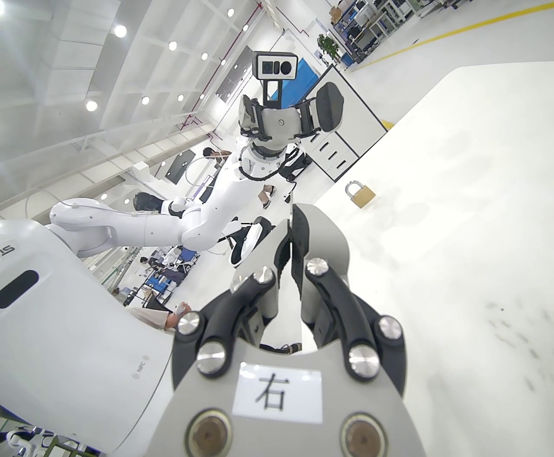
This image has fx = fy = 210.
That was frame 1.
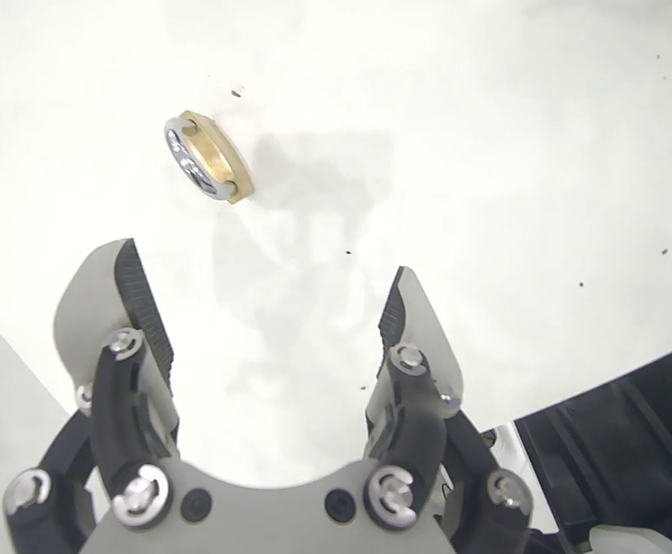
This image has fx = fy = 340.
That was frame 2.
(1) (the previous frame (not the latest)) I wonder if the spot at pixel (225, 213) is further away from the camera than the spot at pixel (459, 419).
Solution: yes
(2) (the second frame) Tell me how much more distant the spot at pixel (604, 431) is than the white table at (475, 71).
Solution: 48.4cm
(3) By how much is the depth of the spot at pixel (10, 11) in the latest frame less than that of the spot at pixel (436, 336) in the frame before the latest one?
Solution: 6.9cm
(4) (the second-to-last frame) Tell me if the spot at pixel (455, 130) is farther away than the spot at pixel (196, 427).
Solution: yes
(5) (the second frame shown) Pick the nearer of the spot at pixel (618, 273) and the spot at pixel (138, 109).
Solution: the spot at pixel (138, 109)
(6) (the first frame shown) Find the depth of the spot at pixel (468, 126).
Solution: 33.1cm
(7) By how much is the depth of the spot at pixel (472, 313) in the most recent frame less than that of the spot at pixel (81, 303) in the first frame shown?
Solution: 11.7cm
